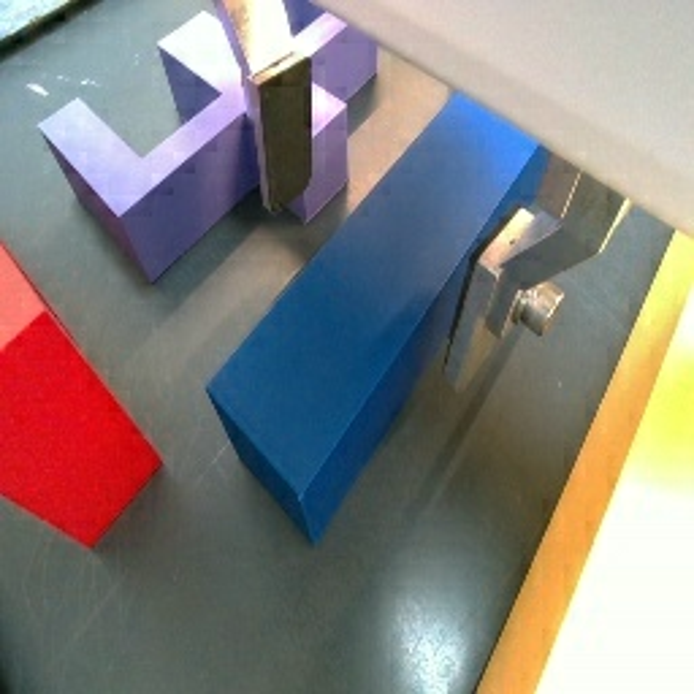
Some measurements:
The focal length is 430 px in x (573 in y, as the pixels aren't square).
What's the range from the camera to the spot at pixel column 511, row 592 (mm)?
127 millimeters from the camera.
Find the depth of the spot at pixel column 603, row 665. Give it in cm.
I'd say 7.1 centimeters.
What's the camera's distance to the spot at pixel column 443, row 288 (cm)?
Depth: 13.0 centimeters.
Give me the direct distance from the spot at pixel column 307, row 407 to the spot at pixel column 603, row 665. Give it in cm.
Straight line: 7.4 centimeters.
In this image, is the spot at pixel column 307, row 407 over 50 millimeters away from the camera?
yes
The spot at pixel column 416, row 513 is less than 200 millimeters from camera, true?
yes
